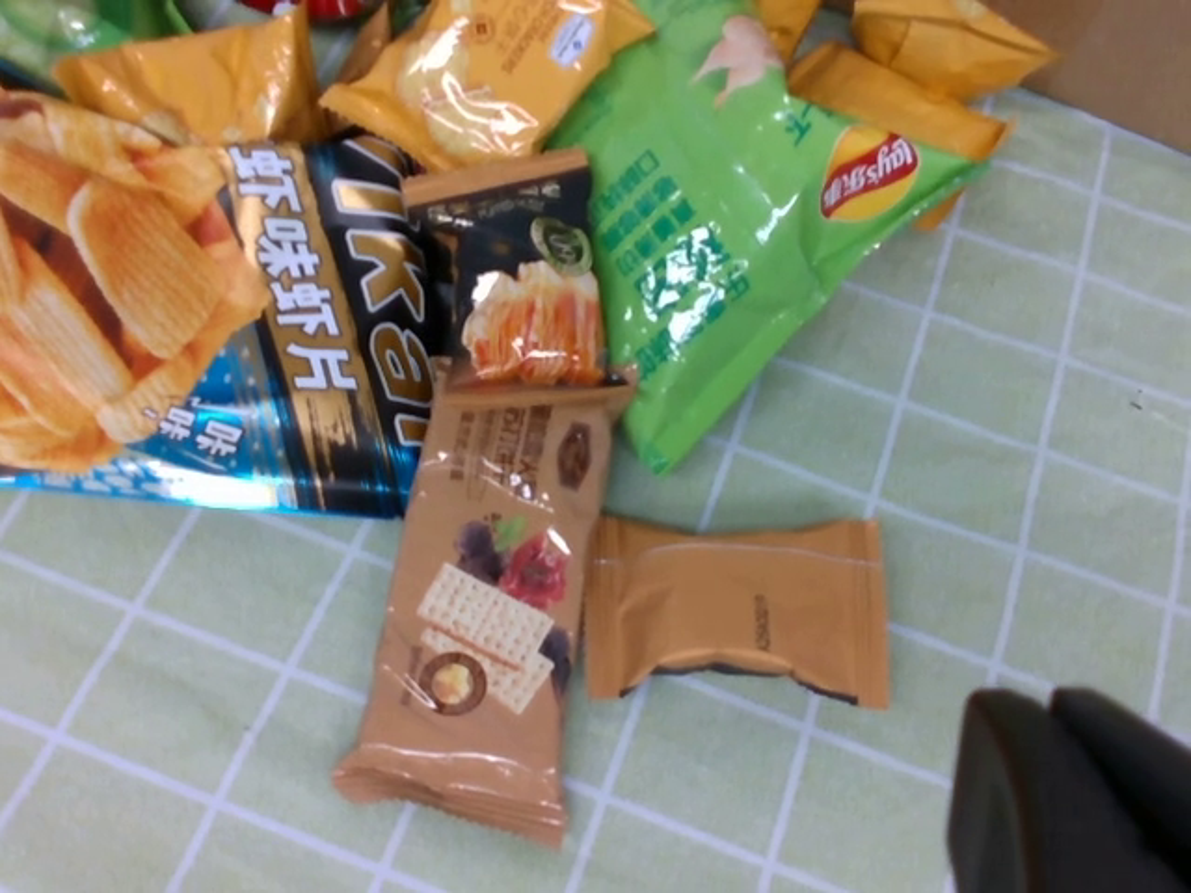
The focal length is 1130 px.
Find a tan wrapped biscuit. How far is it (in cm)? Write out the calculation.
Position in the image: (736, 611)
Endpoints: (585, 610), (886, 615)
Span in the image = sqrt((886 - 585)^2 + (615 - 610)^2) = 301 px
Physical span ≈ 8.5 cm
Distance from the camera = focal length * physical span / span in the image = 1130 * 8.5 / 301 = 31.9 cm
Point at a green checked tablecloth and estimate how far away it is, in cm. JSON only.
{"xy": [1043, 559], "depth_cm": 34.8}
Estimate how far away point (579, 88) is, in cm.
33.5
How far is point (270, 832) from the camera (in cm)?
29.0
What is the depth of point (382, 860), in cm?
28.9
